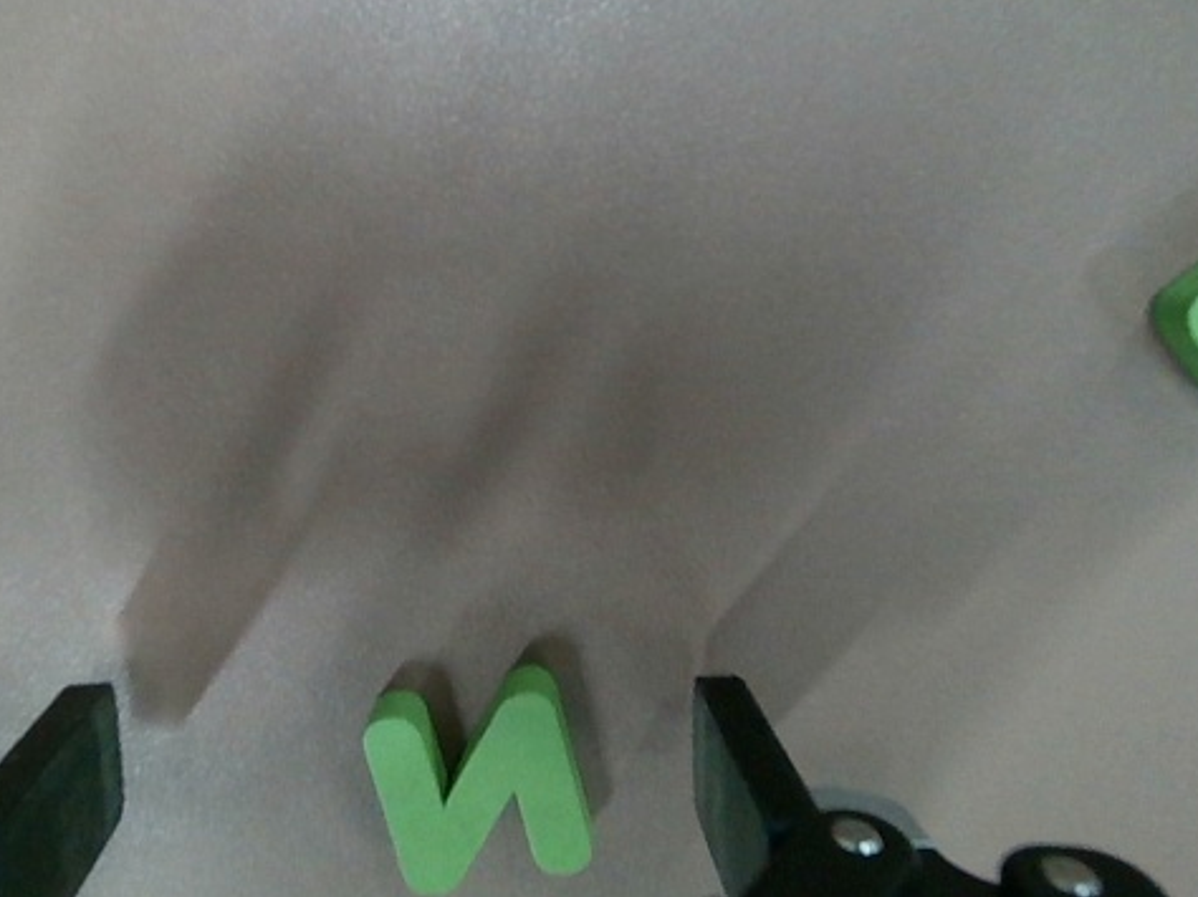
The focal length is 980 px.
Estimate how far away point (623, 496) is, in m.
0.14
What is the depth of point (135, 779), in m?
0.16
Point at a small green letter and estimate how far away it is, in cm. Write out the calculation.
Position in the image: (521, 759)
Edge pixels: (381, 803), (574, 764)
Apparent size = sqrt((574 - 381)^2 + (803 - 764)^2) = 197 px
Physical size ≈ 2.9 cm
Distance = focal length * physical size / apparent size = 980 * 2.9 / 197 = 14.4 cm
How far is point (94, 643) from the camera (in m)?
0.15
